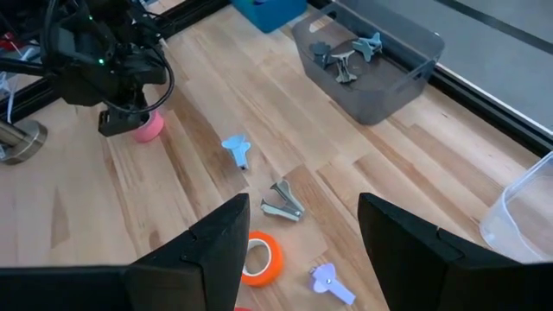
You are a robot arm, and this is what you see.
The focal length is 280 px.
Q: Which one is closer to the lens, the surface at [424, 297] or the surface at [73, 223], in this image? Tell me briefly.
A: Looks like the surface at [424, 297].
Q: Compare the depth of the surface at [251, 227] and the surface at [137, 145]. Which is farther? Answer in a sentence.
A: The surface at [137, 145] lies farther out.
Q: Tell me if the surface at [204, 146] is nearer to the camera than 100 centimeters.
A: yes
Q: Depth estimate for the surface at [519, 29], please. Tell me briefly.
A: 155.0 centimeters or so.
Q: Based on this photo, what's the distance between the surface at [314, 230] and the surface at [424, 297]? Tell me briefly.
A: Straight line: 30.0 centimeters.
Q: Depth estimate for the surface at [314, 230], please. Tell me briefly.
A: Roughly 36.0 centimeters.
